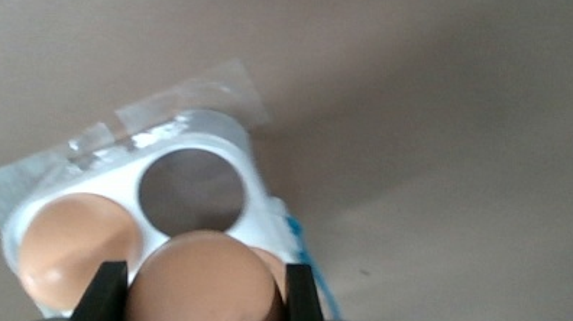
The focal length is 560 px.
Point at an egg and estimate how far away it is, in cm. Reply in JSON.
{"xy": [78, 232], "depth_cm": 19.0}
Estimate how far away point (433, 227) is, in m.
0.249
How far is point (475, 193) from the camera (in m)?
0.244
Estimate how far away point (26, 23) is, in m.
0.222
